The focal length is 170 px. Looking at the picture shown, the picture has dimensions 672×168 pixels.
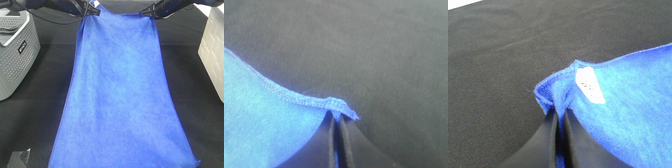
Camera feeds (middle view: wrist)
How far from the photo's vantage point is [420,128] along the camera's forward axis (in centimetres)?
26.8

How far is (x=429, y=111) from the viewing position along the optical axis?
284mm

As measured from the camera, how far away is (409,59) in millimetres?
337

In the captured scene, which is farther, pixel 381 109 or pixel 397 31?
pixel 397 31

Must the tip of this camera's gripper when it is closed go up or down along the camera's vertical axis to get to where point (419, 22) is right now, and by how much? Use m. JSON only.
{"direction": "up", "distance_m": 0.157}

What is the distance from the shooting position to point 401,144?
25.4 cm

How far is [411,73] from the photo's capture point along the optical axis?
0.319 m

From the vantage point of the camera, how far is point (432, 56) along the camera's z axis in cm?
34.9

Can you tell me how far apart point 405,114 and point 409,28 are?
0.671ft

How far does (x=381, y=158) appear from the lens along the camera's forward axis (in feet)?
0.221

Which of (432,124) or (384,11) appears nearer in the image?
(432,124)

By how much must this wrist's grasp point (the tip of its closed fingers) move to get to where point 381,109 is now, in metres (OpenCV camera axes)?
(0.072, 0.019, 0.159)

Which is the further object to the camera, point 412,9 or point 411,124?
point 412,9

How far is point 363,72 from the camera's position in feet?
1.017

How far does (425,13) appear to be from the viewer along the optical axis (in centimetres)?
42.0

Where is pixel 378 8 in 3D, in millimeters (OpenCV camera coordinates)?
(99, -162, 414)

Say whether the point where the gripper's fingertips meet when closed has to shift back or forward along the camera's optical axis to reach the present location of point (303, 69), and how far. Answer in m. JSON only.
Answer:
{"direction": "forward", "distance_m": 0.183}

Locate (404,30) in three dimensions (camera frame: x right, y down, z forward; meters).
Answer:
(0.149, -0.103, 0.382)

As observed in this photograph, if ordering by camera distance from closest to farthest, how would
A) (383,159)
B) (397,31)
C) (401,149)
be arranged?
(383,159), (401,149), (397,31)

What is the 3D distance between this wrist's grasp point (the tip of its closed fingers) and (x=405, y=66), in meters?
0.249

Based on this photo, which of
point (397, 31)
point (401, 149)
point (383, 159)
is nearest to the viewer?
point (383, 159)

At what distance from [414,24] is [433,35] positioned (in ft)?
0.146

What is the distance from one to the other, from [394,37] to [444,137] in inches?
8.14

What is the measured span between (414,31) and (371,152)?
1.216ft

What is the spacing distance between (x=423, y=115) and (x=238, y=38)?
13.64 inches

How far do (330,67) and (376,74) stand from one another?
3.24 inches

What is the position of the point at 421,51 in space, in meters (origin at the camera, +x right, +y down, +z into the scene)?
(0.171, -0.053, 0.352)
